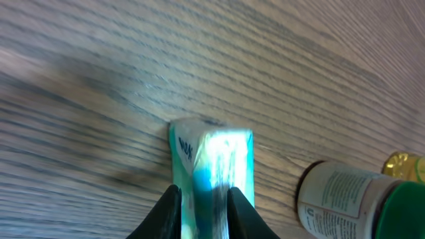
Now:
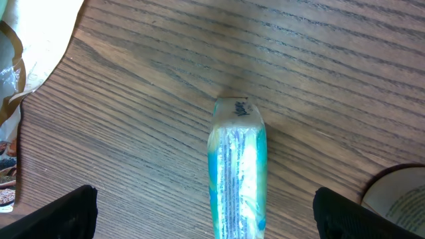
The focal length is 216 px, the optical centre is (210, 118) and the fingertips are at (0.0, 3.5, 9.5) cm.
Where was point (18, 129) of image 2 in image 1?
out of view
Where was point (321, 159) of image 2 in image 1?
[265, 171]
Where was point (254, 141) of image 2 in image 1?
[244, 147]
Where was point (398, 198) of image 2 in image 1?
[324, 188]
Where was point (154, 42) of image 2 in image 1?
[92, 57]
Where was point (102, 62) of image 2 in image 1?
[1, 79]
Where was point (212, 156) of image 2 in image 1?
[201, 174]
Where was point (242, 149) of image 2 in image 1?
[233, 158]
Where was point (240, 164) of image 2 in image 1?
[230, 177]
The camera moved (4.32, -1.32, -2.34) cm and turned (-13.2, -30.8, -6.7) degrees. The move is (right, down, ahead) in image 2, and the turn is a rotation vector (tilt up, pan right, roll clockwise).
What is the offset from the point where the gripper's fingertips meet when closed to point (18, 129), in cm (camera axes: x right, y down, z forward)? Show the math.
Same point in image 1: out of view, so can't triangulate
Depth by eye ≈ 16.8 cm
Right of the camera ≈ -15.1 cm
Down from the camera ≈ 0.9 cm
Offset = (right, down, depth) - fingertips = (-15.1, 0.9, 16.8) - (0.0, 3.5, 9.5) = (-15.1, -2.6, 7.3) cm
If I closed now, would that point be between the fingertips? no
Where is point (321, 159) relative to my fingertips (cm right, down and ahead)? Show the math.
Same point in image 1: (265, 171)
Lens distortion: small
Corrected for the turn = (265, 171) rotated by (13.2, 30.8, 6.7) degrees = (413, 144)
Shift in x = 413 - 321 = 92 px
Pixels from centre = 413 - 210 = 203 px
Depth = (focal length * move right - pixels from centre * move ahead) / shift = (216 * 4.32 - 203 * (-2.34)) / 92 = (933.12 - (-475.02)) / 92 = 1408.14 / 92 = 15.3 cm
Right of the camera = (x - centre x) * depth / focal length = (321 - 210) * 15.3 / 216 = 7.9 cm
Down from the camera = (y - centre y) * depth / focal length = (159 - 118) * 15.3 / 216 = 2.9 cm
Offset = (right, down, depth) - fingertips = (7.9, 2.9, 15.3) - (0.0, 3.5, 9.5) = (7.9, -0.6, 5.8) cm
If I closed now, would that point be between the fingertips? no
